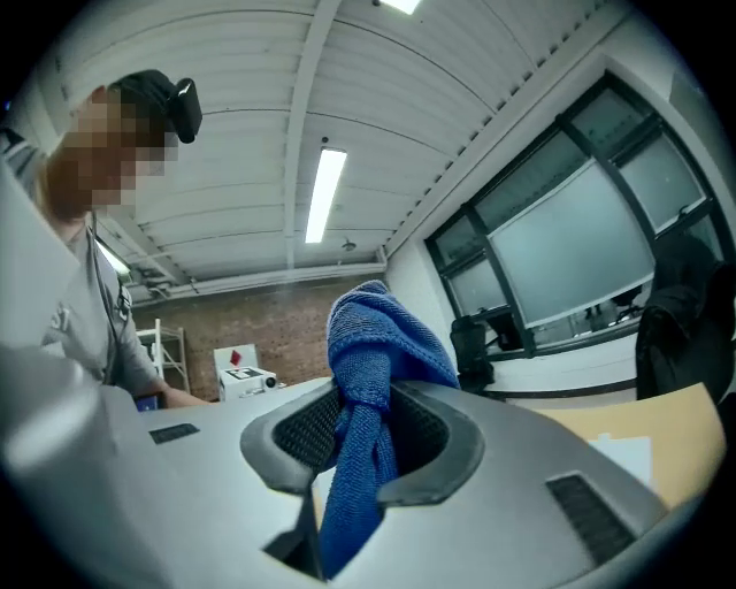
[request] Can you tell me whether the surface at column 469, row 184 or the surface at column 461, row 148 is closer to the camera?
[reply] surface at column 461, row 148
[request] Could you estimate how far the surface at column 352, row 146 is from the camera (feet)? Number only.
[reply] 4.6
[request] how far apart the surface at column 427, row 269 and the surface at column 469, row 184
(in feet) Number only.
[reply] 4.7
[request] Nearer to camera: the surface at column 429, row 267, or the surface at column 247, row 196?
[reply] surface at column 247, row 196
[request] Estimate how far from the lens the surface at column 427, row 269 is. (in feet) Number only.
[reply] 9.1
